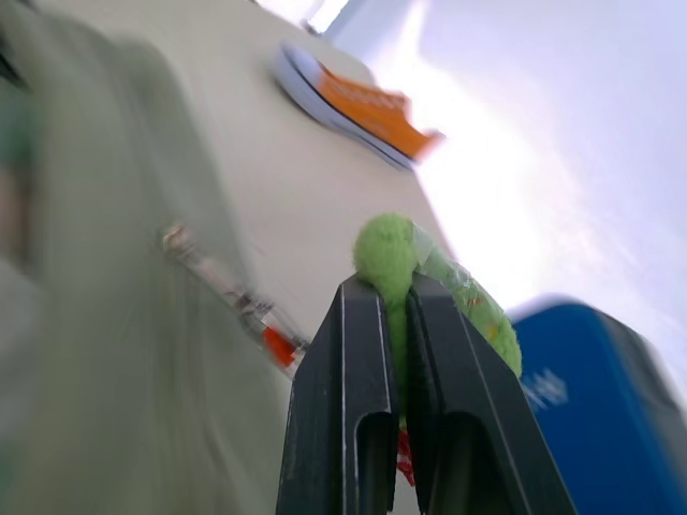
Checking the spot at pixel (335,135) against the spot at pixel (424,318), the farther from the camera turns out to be the spot at pixel (335,135).
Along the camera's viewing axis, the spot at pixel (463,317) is 72mm out.
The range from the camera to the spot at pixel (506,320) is 115mm.
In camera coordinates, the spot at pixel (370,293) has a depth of 78mm.
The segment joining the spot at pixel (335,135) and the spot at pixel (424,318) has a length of 513mm.
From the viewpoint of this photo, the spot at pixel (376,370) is 62mm away.
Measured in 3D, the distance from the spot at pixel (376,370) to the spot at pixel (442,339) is 13mm.
